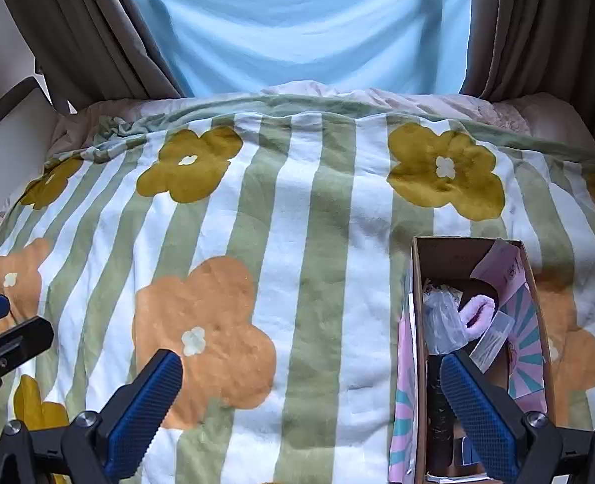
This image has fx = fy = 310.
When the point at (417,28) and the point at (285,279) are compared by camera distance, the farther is the point at (417,28).
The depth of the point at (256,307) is 46.5cm.
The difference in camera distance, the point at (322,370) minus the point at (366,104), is -28.3cm.
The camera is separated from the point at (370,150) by 60.8cm.
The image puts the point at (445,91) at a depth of 86.5cm.
